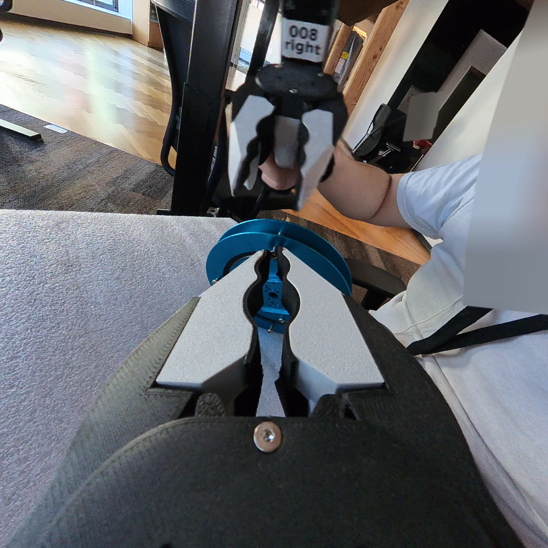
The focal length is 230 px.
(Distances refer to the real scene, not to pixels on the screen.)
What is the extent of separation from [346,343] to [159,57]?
279.05 inches

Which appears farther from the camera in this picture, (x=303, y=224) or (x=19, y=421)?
(x=303, y=224)

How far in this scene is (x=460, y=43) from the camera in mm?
4096

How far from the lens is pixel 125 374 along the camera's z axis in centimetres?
6.7

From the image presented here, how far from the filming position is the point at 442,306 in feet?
1.013

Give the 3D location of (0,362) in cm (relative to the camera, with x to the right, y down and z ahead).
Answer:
(-16.6, 5.4, 14.4)

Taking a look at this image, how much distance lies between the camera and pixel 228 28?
39.9 centimetres

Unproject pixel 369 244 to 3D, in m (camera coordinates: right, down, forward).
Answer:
(0.957, -0.292, 2.314)

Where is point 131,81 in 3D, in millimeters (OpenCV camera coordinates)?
(-1877, -2535, 3102)

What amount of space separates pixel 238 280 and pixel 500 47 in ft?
22.260

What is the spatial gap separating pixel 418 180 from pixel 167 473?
433mm

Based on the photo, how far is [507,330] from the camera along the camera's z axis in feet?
0.751

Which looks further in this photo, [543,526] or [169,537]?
[543,526]

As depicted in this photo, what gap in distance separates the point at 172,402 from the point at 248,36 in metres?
6.953

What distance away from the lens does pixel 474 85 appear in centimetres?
416.7

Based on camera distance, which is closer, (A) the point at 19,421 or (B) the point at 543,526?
(A) the point at 19,421

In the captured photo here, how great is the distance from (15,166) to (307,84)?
178.5 cm

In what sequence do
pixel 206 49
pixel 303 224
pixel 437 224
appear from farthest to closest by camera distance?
1. pixel 303 224
2. pixel 206 49
3. pixel 437 224

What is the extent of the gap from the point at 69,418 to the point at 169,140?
1.194m

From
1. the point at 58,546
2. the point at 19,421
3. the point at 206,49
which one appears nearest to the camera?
the point at 58,546

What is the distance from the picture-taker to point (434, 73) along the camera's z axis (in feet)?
14.381

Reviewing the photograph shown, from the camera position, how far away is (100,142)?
1737 millimetres

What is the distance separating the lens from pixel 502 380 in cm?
23.3
